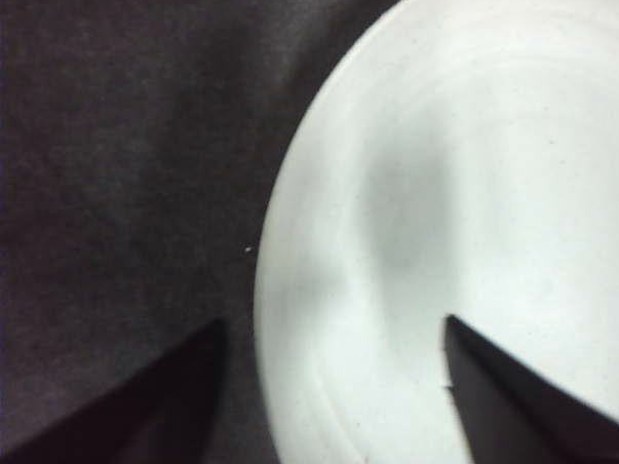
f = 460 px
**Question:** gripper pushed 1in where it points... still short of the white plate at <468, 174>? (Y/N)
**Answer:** Y.

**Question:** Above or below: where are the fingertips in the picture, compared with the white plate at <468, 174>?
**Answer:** Below.

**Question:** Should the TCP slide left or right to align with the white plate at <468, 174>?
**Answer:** right

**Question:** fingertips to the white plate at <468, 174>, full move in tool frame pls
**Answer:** 1.7in to the right; 1.2in up; 1.7in forward.

